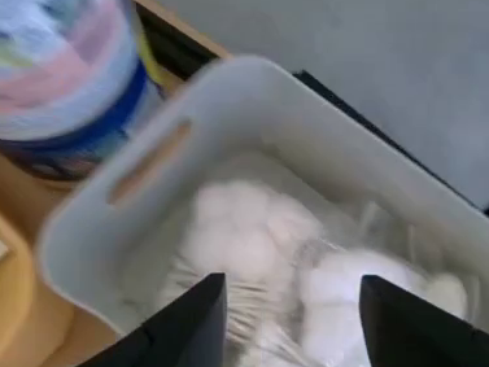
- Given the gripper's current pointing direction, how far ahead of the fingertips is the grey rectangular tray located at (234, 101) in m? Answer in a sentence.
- That'd be 0.130 metres.
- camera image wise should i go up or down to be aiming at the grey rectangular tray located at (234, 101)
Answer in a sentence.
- The gripper should go up.
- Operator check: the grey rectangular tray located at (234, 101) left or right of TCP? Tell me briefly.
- Confirmed: left.
